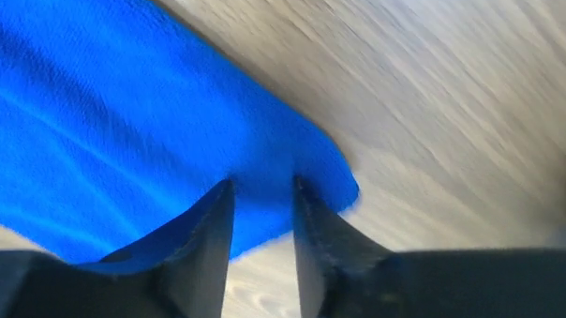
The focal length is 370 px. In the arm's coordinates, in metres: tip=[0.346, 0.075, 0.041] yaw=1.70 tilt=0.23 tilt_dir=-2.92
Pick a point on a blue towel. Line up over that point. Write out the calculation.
Blue towel: at (111, 117)
Going straight down, the gripper lands at: (262, 184)
Gap right in the image ≈ -0.057 m
Gap up in the image ≈ 0.027 m
Image right, in the arm's axes = (cos(yaw), sin(yaw)) = (cos(1.70), sin(1.70)) = (-0.129, 0.992)
Image up, in the arm's axes = (-sin(yaw), cos(yaw)) = (-0.992, -0.129)
Move = gap right * image right + gap up * image up = -0.057 * (-0.129, 0.992) + 0.027 * (-0.992, -0.129) = (-0.019, -0.060) m
Target = tip + move = (0.346, 0.075) + (-0.019, -0.060) = (0.327, 0.015) m
Length of the move = sqrt((-0.019)^2 + (-0.060)^2) = 0.063 m
Lined up before the move (within 0.02 m)? 0.063 >= 0.02, so no
